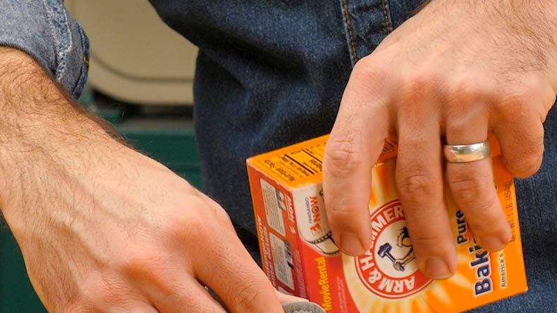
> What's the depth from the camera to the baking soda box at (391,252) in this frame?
~71.8 cm
